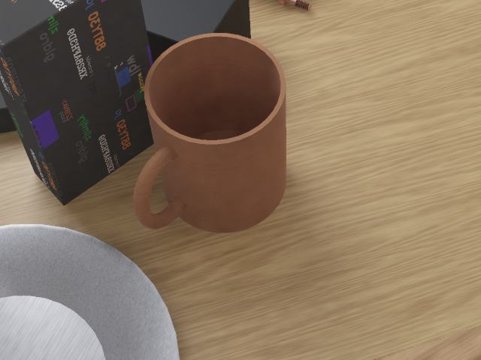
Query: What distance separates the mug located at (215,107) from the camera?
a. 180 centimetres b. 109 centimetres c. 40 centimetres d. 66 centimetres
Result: d
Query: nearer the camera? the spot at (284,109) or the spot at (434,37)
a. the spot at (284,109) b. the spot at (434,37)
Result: a
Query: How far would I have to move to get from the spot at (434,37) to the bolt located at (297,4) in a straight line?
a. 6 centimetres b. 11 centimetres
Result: b
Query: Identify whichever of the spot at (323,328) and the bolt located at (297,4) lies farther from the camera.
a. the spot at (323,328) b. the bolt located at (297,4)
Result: b
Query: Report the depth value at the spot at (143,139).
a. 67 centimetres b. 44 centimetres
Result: a
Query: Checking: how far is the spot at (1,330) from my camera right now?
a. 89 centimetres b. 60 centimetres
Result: b
